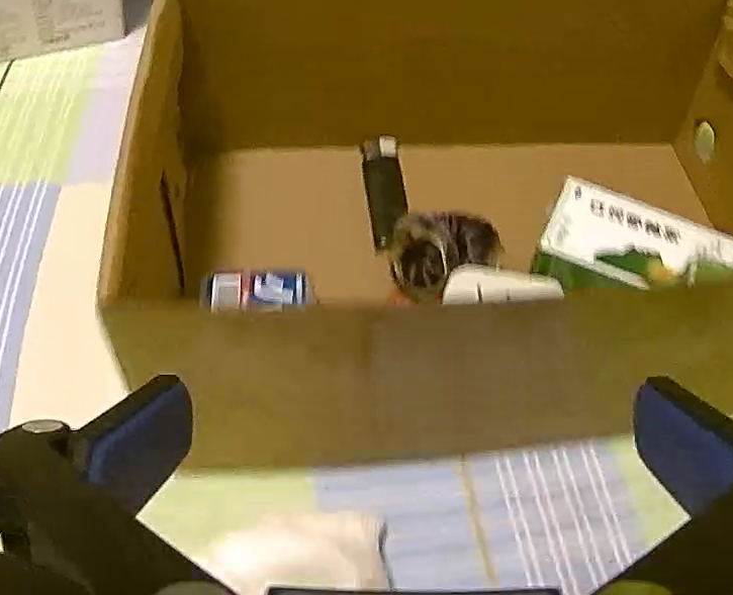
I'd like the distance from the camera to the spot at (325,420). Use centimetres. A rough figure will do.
30 centimeters.

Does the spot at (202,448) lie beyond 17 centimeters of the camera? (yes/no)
Yes.

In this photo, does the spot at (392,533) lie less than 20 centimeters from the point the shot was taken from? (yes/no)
No.

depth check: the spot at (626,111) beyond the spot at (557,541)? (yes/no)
Yes.

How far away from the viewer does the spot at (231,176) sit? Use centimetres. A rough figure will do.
44 centimeters.

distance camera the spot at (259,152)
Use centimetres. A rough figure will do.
45 centimeters.

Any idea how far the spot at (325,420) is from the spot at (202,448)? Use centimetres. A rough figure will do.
6 centimeters.

